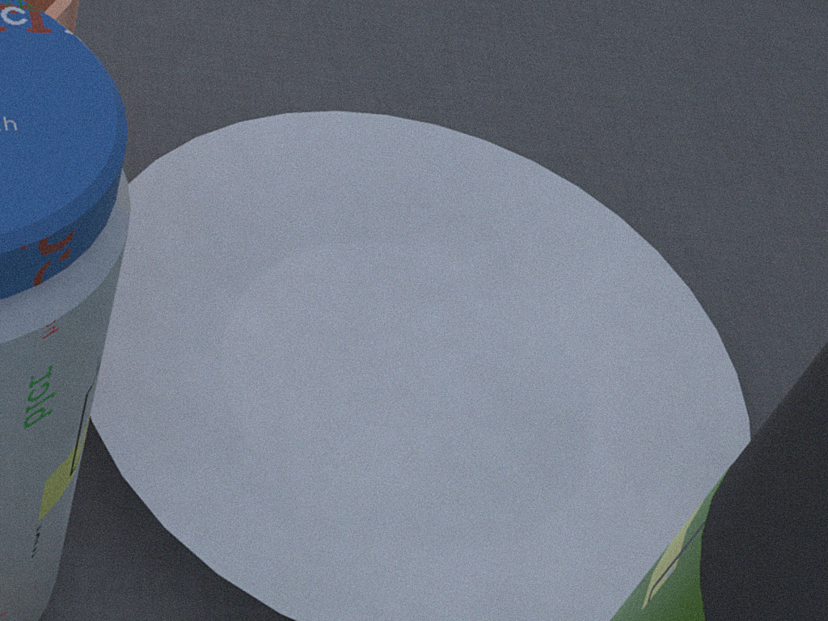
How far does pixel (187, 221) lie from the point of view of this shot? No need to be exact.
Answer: 0.41 meters
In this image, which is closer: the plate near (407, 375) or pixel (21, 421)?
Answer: pixel (21, 421)
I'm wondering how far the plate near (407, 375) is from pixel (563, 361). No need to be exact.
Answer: 0.05 meters
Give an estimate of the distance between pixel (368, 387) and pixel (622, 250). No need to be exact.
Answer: 0.10 meters
